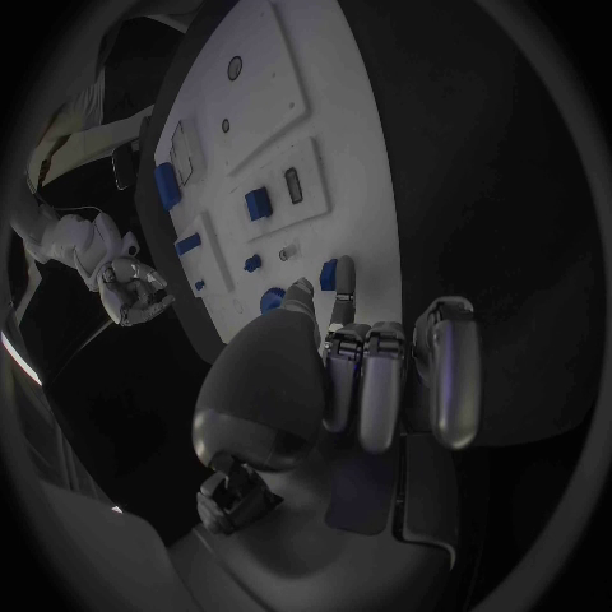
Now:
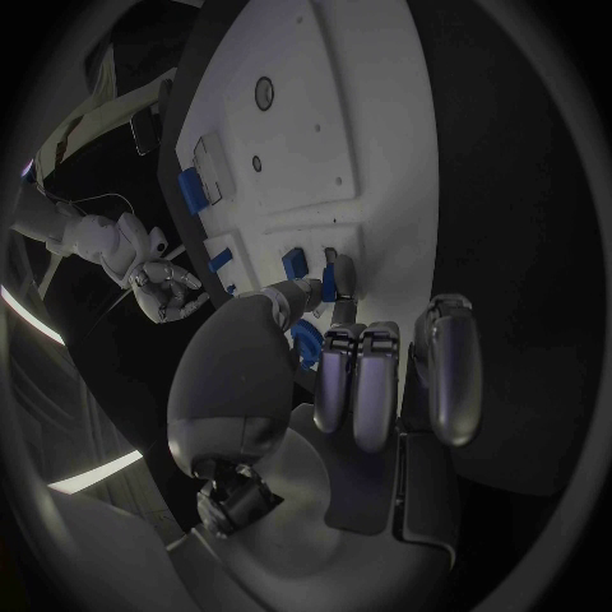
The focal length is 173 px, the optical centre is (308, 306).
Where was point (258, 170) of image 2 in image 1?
[226, 130]
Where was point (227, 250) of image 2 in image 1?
[196, 235]
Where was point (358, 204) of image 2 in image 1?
[311, 123]
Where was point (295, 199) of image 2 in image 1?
[257, 140]
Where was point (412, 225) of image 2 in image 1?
[353, 117]
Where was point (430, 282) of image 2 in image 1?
[382, 161]
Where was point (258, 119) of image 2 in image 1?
[228, 88]
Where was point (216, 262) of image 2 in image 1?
[182, 245]
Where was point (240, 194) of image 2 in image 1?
[210, 170]
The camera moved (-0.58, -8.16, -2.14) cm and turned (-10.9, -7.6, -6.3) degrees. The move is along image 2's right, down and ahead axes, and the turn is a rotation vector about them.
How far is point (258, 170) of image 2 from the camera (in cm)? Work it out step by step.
In image 1: (226, 130)
Lens distortion: too large to triangulate
Estimated depth ≈ 13.5 cm
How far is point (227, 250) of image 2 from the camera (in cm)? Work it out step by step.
In image 1: (196, 235)
Lens distortion: too large to triangulate
Estimated depth ≈ 24.4 cm
